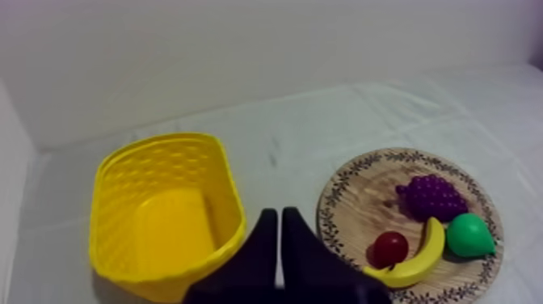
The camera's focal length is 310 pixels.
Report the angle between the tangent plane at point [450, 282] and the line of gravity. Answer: 80 degrees.
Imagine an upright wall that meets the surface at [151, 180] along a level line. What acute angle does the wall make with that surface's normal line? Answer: 82 degrees.
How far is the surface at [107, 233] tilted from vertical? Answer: 10 degrees.
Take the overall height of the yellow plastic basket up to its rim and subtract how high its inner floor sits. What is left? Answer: 4.4 inches.
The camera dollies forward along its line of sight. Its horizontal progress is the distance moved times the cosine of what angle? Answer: 43 degrees.
